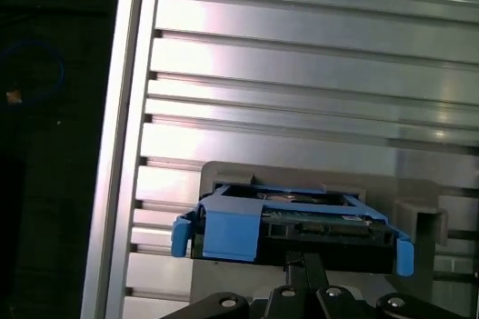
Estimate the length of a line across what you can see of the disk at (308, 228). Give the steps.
True size ≈ 11.5 cm
Edge pixels: (176, 218), (409, 237)
Size in the image = √((409 − 176)² + (237 − 218)²) = 234 px
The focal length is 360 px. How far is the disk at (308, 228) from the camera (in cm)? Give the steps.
Depth = focal length × true size ÷ size in the image = 360 × 11.5 ÷ 234 = 17.7 cm
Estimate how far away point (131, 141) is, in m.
0.329
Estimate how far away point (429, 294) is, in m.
0.327
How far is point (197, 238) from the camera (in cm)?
17.5
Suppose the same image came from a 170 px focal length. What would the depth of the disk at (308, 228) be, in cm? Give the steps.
Depth = focal length × true size ÷ size in the image = 170 × 11.5 ÷ 234 = 8.4 cm
